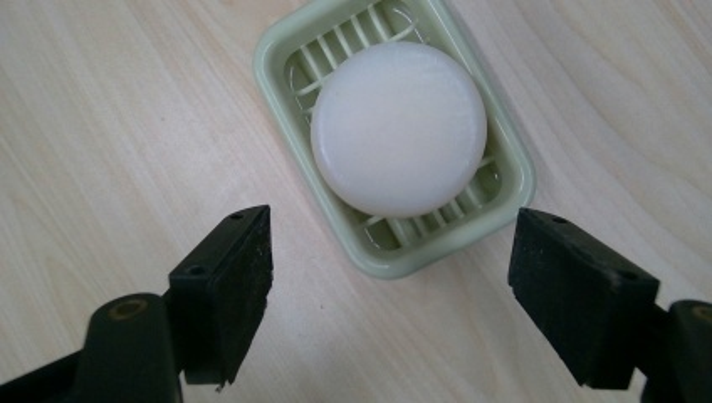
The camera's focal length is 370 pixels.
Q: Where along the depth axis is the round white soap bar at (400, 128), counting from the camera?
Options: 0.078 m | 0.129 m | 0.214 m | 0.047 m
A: 0.129 m
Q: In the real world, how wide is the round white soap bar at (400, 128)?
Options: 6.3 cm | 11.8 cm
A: 6.3 cm
